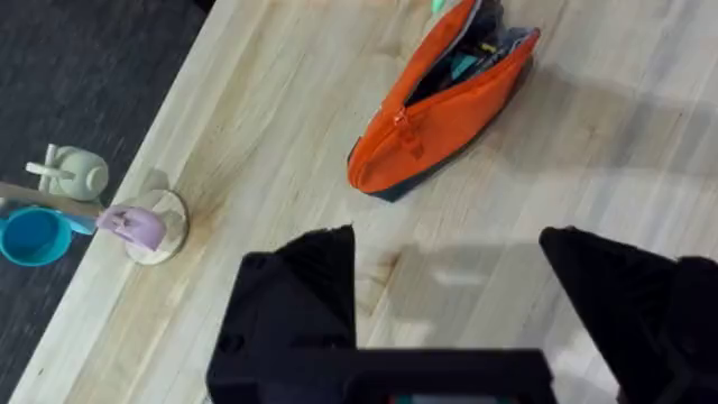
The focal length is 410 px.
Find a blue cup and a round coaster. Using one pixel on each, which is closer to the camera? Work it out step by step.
Blue cup: at (36, 230), depth: about 40.1 cm
Round coaster: at (160, 201), depth: about 54.2 cm
Compare the depths: 40.1 < 54.2
Answer: blue cup
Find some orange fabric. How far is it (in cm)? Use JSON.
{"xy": [415, 135], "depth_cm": 38.4}
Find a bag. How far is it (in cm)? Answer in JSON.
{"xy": [450, 93], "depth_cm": 38.0}
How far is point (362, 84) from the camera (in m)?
0.49
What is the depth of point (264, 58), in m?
0.55
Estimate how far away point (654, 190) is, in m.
0.38
